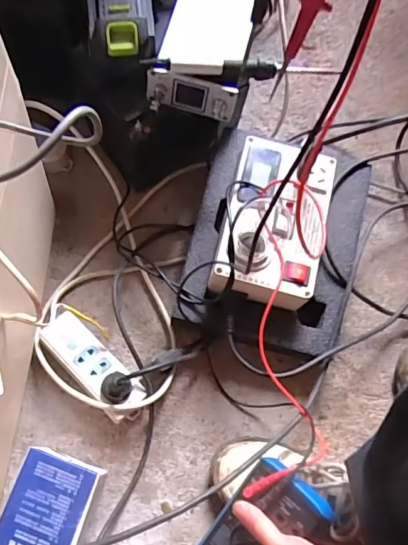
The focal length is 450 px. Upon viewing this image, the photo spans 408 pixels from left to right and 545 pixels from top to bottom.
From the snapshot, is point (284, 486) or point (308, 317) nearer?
point (284, 486)

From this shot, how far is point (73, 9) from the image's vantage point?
0.627 m

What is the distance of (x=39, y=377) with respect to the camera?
0.558 metres

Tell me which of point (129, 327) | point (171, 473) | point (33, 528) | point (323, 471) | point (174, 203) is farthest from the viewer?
point (174, 203)

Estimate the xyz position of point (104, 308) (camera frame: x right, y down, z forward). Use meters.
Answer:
(-0.138, 0.052, 0.608)

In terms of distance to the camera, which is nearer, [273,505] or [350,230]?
[273,505]

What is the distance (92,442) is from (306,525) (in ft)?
0.882

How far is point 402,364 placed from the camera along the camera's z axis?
595 millimetres

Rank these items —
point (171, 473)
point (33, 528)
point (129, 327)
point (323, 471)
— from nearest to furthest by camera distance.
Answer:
point (33, 528) < point (323, 471) < point (171, 473) < point (129, 327)

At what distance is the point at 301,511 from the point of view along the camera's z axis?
42.6 cm

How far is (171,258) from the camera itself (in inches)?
25.38

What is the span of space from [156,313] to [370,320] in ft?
0.954

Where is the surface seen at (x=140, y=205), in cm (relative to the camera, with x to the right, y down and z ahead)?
(-9.5, -9.3, 66.7)

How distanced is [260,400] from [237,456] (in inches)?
3.53

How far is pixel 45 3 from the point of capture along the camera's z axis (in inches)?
24.18

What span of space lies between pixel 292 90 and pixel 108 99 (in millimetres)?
297

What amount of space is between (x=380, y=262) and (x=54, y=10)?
1.800 feet

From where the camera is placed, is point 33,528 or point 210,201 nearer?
point 33,528

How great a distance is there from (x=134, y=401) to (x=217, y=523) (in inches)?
6.64

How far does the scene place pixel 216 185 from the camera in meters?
0.631

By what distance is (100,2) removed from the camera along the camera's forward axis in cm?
55.3

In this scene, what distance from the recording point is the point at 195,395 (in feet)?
1.893

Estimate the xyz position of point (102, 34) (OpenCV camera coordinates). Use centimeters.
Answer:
(-11.8, -26.2, 54.5)
